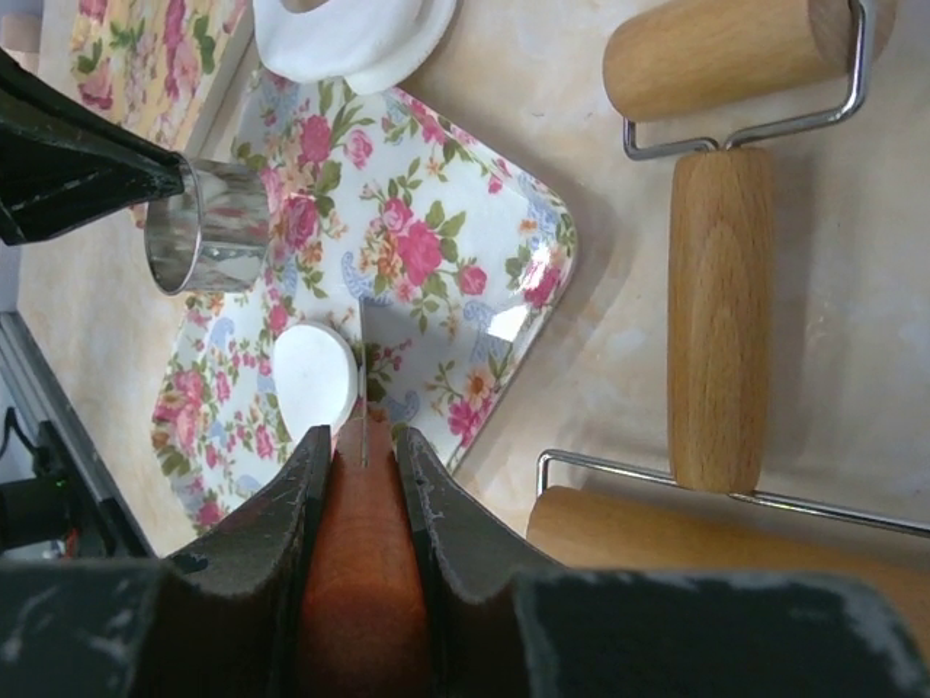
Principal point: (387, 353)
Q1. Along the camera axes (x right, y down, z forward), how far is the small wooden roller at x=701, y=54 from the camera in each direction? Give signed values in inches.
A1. [3.0, -2.9, 6.0]

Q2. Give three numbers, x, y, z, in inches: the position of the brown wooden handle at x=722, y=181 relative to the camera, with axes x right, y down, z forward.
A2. [3.3, -1.7, 6.2]

